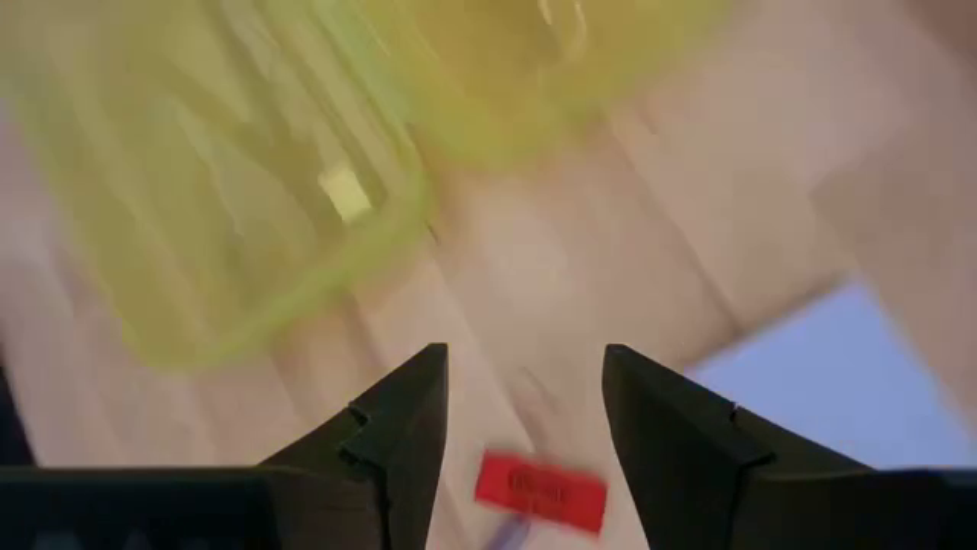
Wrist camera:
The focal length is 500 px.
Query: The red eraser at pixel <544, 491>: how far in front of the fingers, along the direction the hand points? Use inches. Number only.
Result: 2.2
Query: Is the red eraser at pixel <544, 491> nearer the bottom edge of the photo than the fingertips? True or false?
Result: true
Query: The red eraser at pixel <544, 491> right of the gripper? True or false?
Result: true
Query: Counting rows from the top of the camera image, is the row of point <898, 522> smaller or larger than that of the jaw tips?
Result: larger
